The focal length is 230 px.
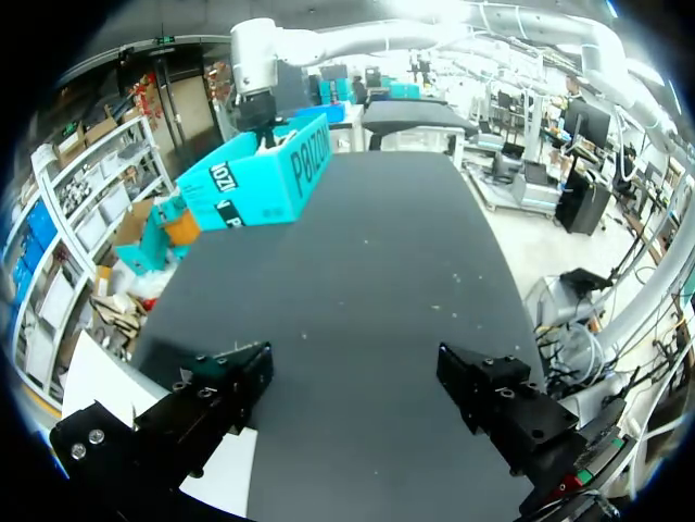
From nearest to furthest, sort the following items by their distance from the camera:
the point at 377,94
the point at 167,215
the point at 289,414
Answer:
the point at 289,414, the point at 167,215, the point at 377,94

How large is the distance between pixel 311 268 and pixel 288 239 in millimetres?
97

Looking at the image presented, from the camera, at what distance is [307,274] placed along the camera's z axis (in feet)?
1.176

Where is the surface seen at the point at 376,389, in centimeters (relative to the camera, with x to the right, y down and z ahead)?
(2.0, 13.5, 23.2)

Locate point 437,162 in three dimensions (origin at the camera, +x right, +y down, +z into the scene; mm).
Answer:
(245, -332, 629)

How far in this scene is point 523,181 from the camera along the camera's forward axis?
145.3cm

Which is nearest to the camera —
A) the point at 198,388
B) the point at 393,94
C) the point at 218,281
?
the point at 198,388

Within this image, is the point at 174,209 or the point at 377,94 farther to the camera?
the point at 377,94

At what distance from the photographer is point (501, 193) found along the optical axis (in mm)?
1705

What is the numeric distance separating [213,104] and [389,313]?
14.152ft

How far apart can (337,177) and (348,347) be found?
469 mm

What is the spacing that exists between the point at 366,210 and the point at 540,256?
154.3 centimetres

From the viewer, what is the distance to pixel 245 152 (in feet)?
2.062

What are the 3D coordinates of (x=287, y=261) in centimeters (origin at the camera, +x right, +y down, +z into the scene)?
(-12.2, -1.4, 38.4)

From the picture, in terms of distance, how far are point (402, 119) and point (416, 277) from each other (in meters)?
1.216

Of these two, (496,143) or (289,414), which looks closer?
(289,414)

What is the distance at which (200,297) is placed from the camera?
0.346m

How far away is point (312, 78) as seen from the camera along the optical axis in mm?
1374

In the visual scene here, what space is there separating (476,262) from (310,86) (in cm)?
187.5

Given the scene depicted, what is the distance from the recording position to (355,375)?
24.6 centimetres

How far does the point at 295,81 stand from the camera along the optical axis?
124.6 centimetres

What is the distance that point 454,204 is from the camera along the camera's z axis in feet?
1.506

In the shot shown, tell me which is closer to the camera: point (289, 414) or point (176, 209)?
point (289, 414)
